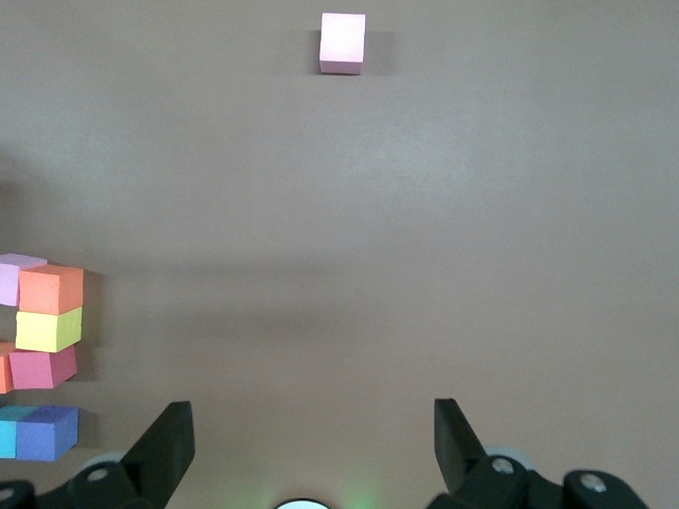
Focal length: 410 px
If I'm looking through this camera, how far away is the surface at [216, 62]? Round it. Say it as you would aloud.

sixty-two centimetres

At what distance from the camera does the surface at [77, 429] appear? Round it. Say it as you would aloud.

seventy-one centimetres

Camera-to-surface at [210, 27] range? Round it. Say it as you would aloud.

sixty-one centimetres

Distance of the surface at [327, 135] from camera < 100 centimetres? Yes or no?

yes

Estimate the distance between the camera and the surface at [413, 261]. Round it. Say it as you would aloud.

sixty-six centimetres

